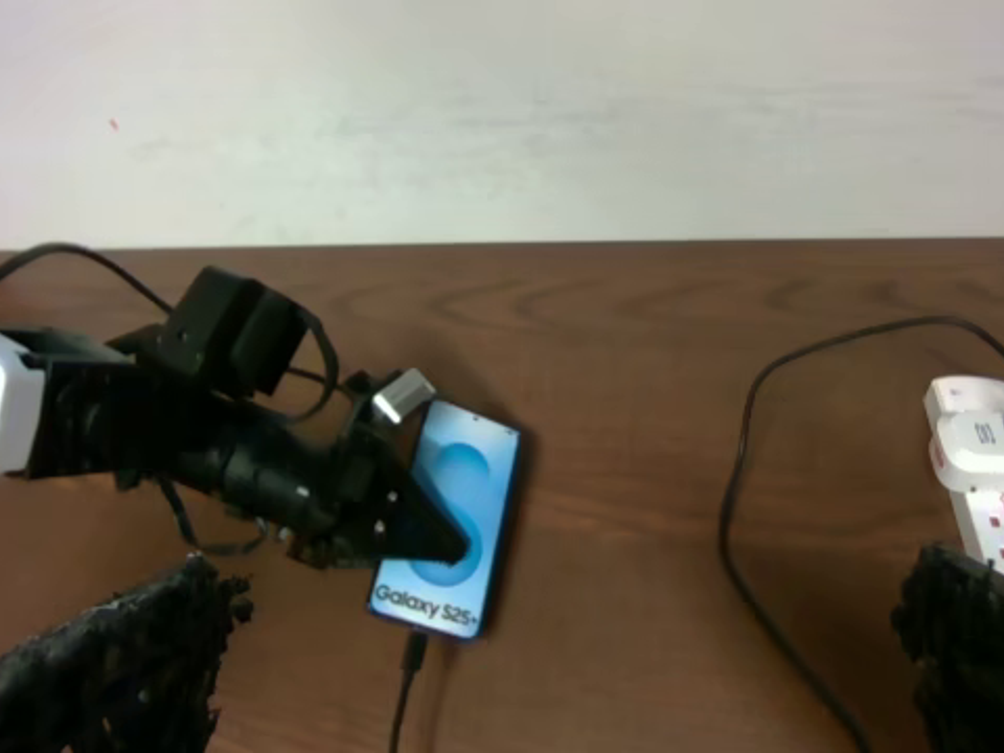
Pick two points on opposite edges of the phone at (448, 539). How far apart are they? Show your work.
Physical size ≈ 15.1 cm
Edge pixels: (421, 628), (486, 418)
Apparent size = √((486 - 421)² + (628 - 418)²) = 220 px
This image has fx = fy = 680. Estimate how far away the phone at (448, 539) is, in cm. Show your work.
Distance from the camera = focal length × physical size / apparent size = 680 × 15.1 / 220 = 46.7 cm
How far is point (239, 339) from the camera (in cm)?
39.0
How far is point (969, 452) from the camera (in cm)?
42.8
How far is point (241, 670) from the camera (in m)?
0.466
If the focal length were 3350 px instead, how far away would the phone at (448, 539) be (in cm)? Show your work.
Distance from the camera = focal length × physical size / apparent size = 3350 × 15.1 / 220 = 229.9 cm
